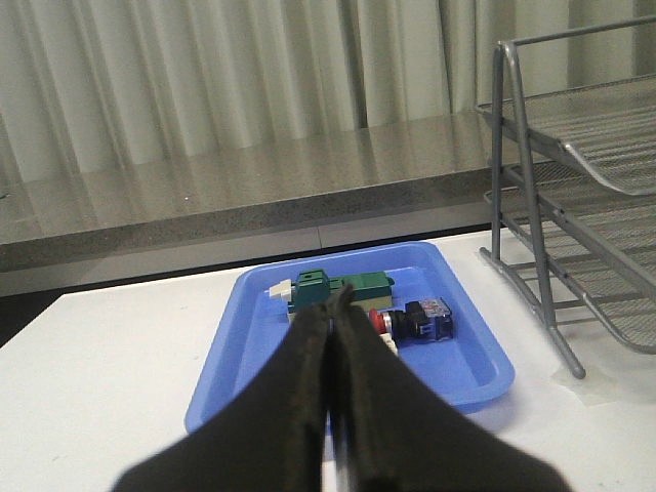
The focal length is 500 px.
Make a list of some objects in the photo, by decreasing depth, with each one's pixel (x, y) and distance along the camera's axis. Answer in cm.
- beige curtain: [86, 85]; 124.7 cm
- blue plastic tray: [469, 370]; 43.8 cm

